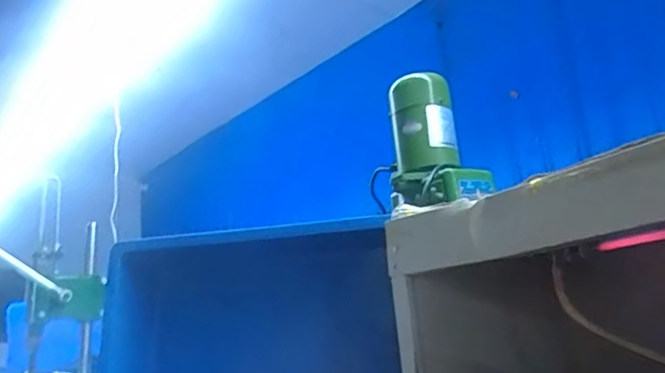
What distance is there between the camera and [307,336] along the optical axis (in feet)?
2.913

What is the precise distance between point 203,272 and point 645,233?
694 millimetres

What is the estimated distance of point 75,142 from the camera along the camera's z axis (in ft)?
5.626

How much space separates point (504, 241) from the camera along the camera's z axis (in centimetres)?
48.1

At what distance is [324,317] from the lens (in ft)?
2.876

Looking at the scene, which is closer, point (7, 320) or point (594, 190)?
point (594, 190)

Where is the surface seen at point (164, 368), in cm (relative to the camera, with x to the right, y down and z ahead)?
(-29.1, 31.5, 93.4)

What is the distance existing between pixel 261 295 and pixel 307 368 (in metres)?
0.143

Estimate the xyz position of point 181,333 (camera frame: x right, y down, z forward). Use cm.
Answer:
(-26.6, 25.9, 95.5)

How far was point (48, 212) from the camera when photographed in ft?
5.293

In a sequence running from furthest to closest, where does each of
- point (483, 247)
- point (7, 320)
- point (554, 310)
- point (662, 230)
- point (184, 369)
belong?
1. point (7, 320)
2. point (184, 369)
3. point (554, 310)
4. point (662, 230)
5. point (483, 247)

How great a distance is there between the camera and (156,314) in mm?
969

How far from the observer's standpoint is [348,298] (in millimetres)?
854

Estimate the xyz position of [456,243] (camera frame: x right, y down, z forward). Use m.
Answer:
(0.119, 0.055, 0.520)

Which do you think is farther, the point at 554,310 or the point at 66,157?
the point at 66,157

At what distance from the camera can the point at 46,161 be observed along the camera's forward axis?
1.665 m

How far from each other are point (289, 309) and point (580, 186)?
574 millimetres

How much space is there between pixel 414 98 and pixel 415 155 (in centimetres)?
10.7

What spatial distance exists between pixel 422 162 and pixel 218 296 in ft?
1.393

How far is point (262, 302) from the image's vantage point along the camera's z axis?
91.9 cm

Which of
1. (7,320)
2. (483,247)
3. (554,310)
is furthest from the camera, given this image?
(7,320)

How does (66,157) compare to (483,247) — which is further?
(66,157)

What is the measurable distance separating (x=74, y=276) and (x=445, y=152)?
1.182 metres
